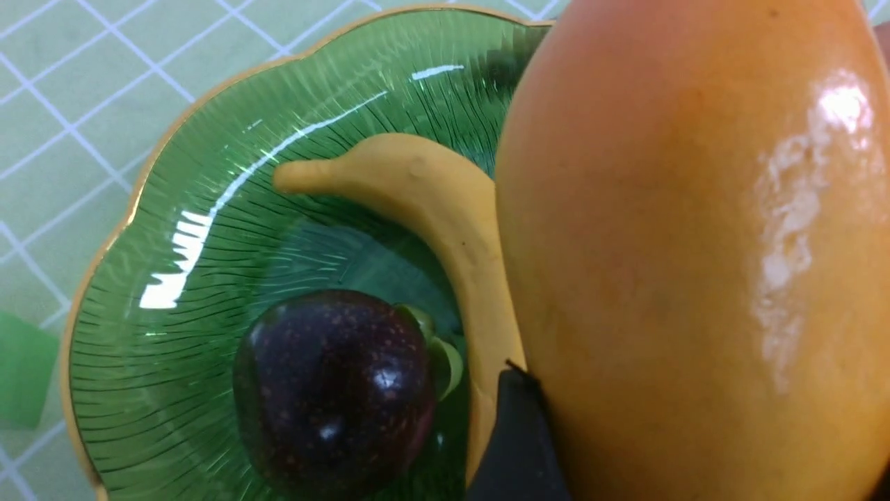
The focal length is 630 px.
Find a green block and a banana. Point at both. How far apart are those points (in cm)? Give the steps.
Green block: pixel (29, 345), depth ≈ 20.4 cm
Banana: pixel (400, 175), depth ≈ 20.3 cm
Gap across the image ≈ 13.2 cm
Depth gap = 20.4 - 20.3 = 0.1 cm
Straight-line distance = sqrt(gap across the image^2 + depth gap^2) = sqrt(13.2^2 + 0.1^2) = 13.2 cm
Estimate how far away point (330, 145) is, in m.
0.24
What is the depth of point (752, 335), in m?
0.07
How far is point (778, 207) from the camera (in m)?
0.07
